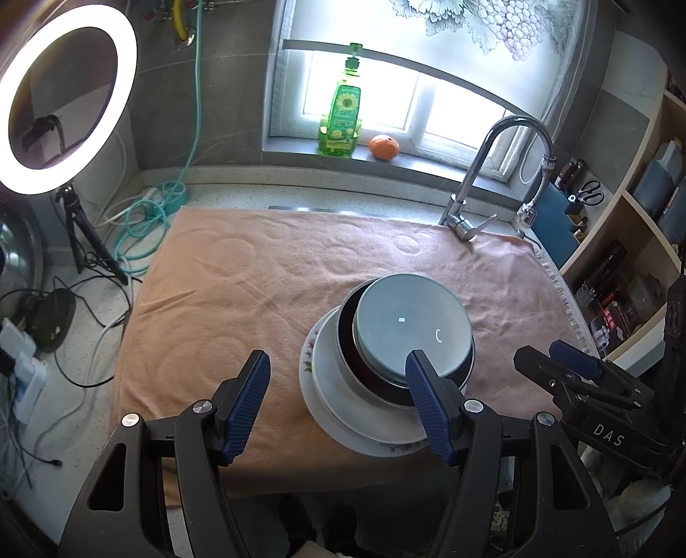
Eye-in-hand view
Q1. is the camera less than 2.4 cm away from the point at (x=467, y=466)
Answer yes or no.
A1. No.

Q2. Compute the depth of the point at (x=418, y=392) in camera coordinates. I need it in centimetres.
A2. 9.9 cm.

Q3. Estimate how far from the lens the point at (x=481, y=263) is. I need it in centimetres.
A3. 49.0 cm.

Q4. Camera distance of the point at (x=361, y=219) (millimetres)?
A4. 510 mm.

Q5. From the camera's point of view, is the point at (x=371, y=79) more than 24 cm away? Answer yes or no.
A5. Yes.

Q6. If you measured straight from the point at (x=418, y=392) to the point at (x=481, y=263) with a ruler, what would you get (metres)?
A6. 0.480 m.

